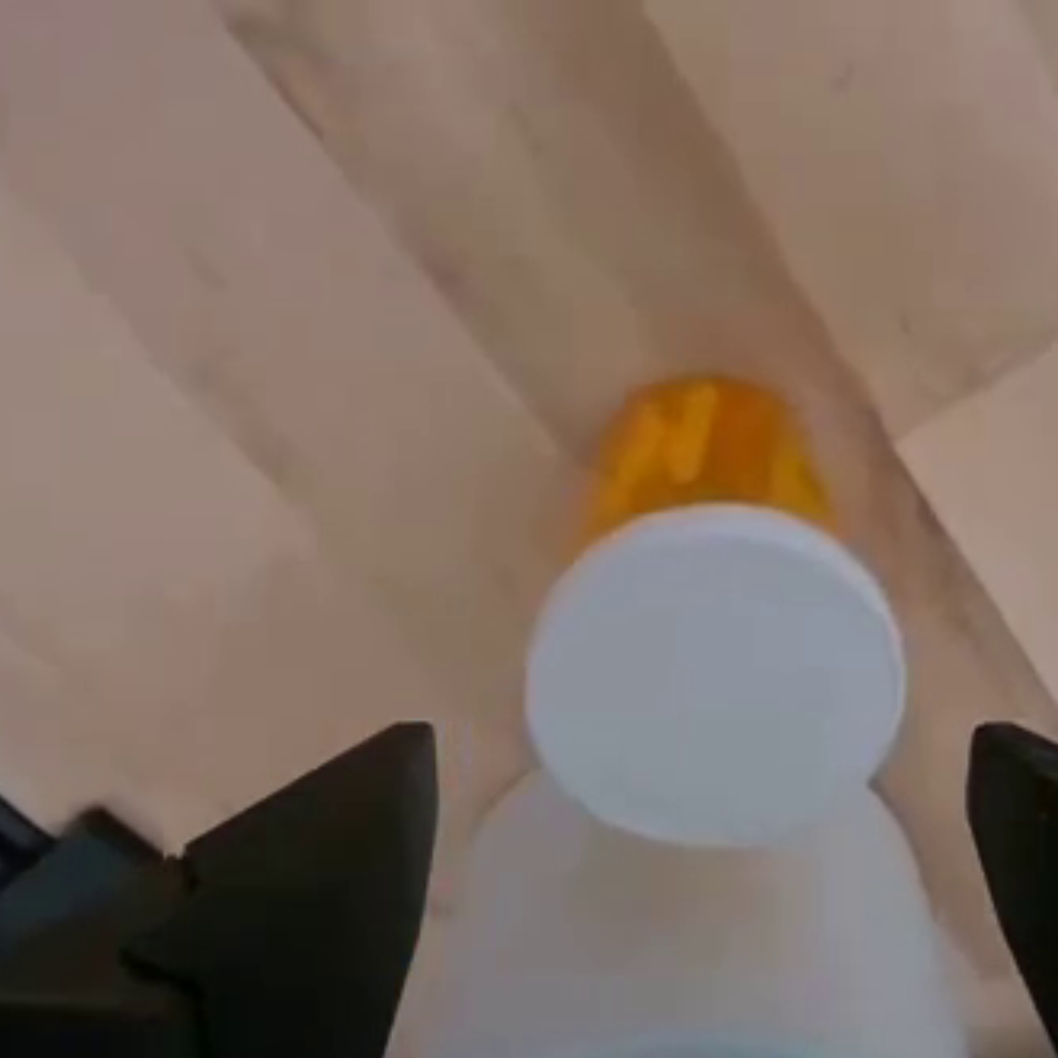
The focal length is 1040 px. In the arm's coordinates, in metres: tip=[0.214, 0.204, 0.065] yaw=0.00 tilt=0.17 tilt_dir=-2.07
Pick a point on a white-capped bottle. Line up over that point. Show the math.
White-capped bottle: pixel (716, 668)
Where the gripper would land: (719, 719)
Error right in the picture ≈ 0.000 m
Error up in the picture ≈ 0.007 m
Picture right, in the arm's axes = (cos(yaw), sin(yaw)) = (cos(0.00), sin(0.00)) = (1.000, 0.000)
Picture up, in the arm's axes = (-sin(yaw), cos(yaw)) = (0.000, 1.000)
Move = error right * picture right + error up * picture up = 0.000 * (1.000, 0.000) + 0.007 * (0.000, 1.000) = (0.000, 0.007) m
Goal = tip + move = (0.214, 0.204) + (0.000, 0.007) = (0.214, 0.211) m
Length of the move = sqrt(0.000^2 + 0.007^2) = 0.007 m
Lined up to begin with (within 0.02 m)? 0.007 < 0.02, so yes
